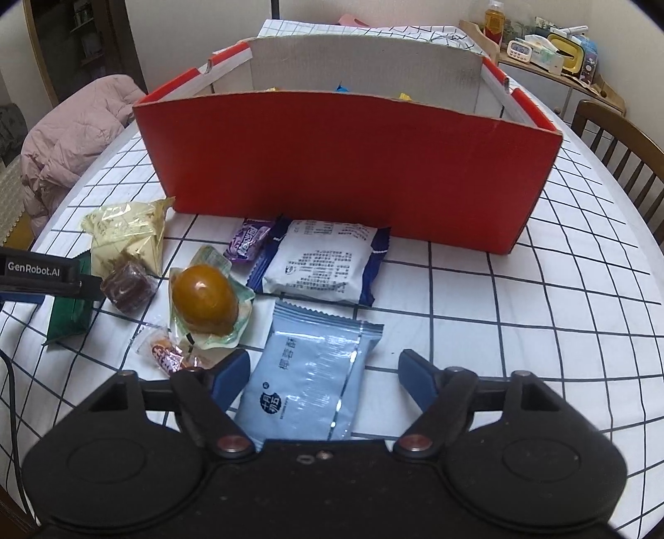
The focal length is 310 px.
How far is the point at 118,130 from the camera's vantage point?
0.71 m

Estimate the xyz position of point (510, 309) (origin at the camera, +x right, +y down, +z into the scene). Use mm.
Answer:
(125, 18, 183)

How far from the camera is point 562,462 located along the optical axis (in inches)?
1.60

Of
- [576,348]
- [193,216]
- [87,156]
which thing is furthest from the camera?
[87,156]

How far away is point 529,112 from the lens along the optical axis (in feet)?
0.51

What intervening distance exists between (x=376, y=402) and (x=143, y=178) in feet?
1.07

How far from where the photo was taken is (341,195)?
0.20 meters

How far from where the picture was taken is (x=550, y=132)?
0.12 metres

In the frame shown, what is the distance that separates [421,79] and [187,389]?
36.5 centimetres

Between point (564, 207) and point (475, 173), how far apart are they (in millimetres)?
187

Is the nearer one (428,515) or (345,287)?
(428,515)

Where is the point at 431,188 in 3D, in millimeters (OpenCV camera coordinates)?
(64, -58, 176)

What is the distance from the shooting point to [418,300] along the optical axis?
191 millimetres

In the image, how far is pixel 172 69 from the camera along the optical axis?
920 millimetres

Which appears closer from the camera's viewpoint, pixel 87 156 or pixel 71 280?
pixel 71 280

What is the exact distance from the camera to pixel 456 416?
6.6 centimetres

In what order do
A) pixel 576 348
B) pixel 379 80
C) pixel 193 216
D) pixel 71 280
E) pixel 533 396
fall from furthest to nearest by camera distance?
pixel 379 80 > pixel 193 216 > pixel 576 348 > pixel 71 280 > pixel 533 396

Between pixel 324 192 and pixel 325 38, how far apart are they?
0.742 ft

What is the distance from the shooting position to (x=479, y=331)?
0.576ft

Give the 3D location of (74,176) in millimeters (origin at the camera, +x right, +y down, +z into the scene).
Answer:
(-773, -327, 666)

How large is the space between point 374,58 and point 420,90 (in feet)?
0.21

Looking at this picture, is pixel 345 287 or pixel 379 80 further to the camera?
pixel 379 80

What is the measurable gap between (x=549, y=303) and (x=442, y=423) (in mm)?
183
